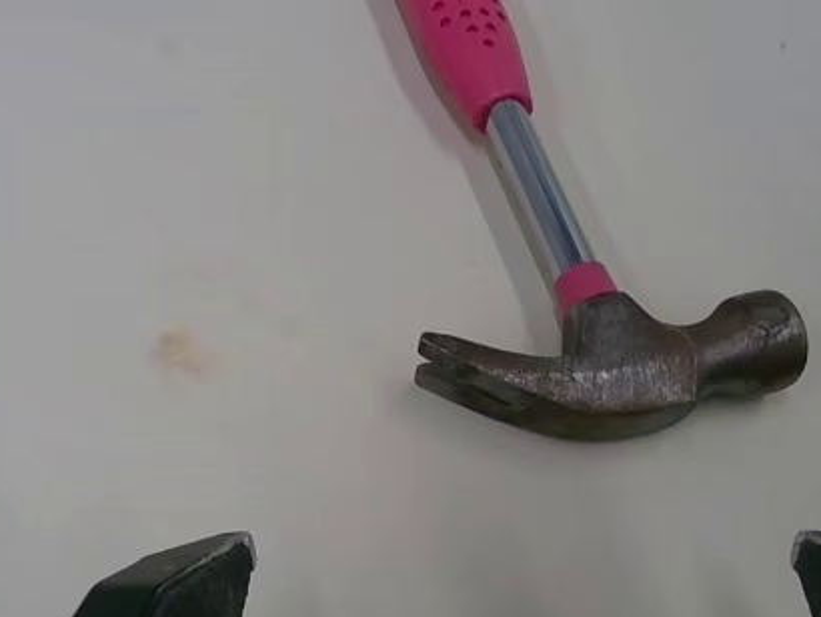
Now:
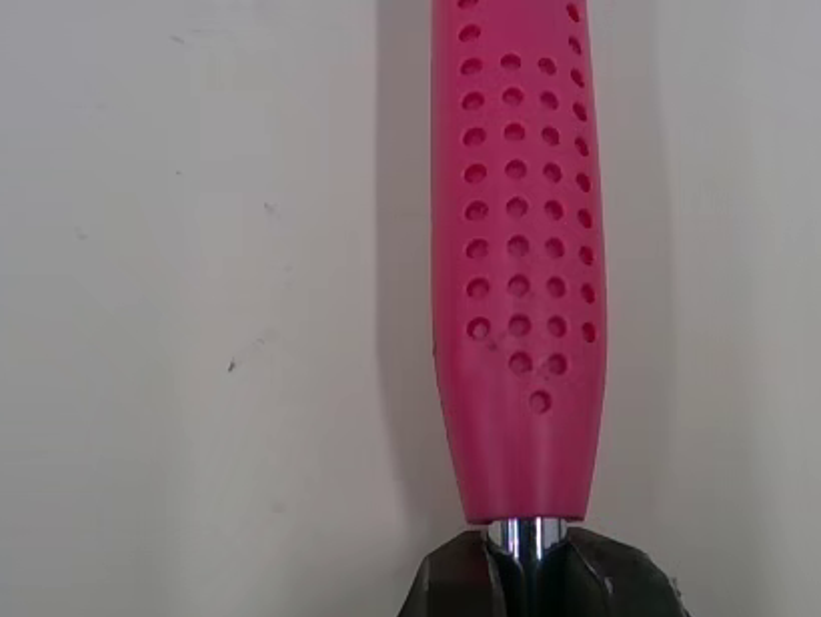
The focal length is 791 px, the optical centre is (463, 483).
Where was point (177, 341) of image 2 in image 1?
[726, 34]
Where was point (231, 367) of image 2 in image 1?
[756, 40]
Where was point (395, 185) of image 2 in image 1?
out of view
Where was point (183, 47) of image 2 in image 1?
out of view
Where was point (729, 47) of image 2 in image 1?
out of view
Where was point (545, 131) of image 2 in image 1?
out of view
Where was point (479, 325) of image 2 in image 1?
moved
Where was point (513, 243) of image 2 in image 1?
out of view
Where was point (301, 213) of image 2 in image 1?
out of view
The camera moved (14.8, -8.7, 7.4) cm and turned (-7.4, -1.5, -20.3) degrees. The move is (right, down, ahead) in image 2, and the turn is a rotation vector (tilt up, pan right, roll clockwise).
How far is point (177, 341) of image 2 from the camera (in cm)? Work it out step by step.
Same point in image 1: (726, 34)
Lens distortion: small
Corrected for the turn = (726, 34) rotated by (7.4, 1.5, 20.3) degrees = (942, 22)
Shift in x = 942 - 177 = 765 px
Pixels from centre = 942 - 463 = 479 px
Depth = (focal length * move right - pixels from centre * move ahead) / shift = (791 * 14.8 - 479 * 7.4) / 765 = (11706.8 - 3544.6) / 765 = 8162.2 / 765 = 10.7 cm
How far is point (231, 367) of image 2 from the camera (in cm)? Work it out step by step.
Same point in image 1: (756, 40)
Lens distortion: small
Corrected for the turn = (756, 40) rotated by (7.4, 1.5, 20.3) degrees = (970, 40)
Shift in x = 970 - 231 = 739 px
Pixels from centre = 970 - 463 = 507 px
Depth = (focal length * move right - pixels from centre * move ahead) / shift = (791 * 14.8 - 507 * 7.4) / 739 = (11706.8 - 3751.8) / 739 = 7955 / 739 = 10.8 cm
